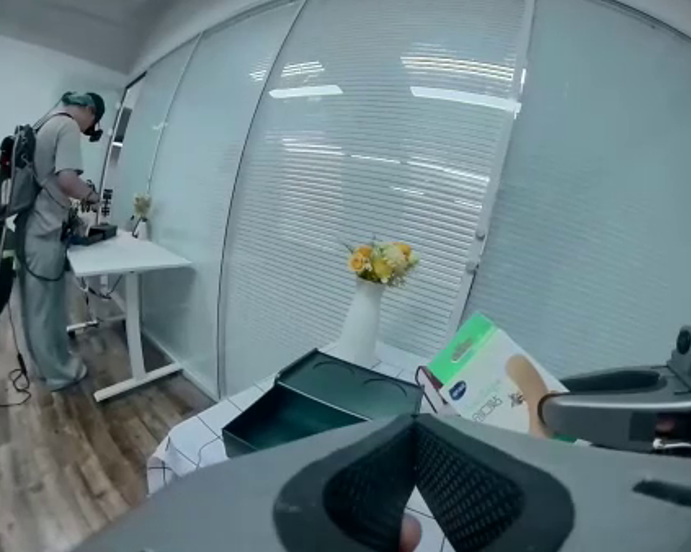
The direct distance between the bandage box @ (494, 378) and the point at (489, 299) works out to 626 mm.
The bandage box @ (494, 378) sits 146 mm from the camera.
From the camera's viewpoint, the farther of the point at (430, 260) and the open box @ (312, 400) is the point at (430, 260).
Measured in 3D, the distance from the point at (469, 227) to the open box @ (312, 400) is 645 mm.
Looking through the camera, the point at (417, 206) is about 773 mm away.
In this image, the depth of the point at (616, 280) is roughly 467 mm.
The distance from the camera to the point at (489, 299) comes out to 674 mm.
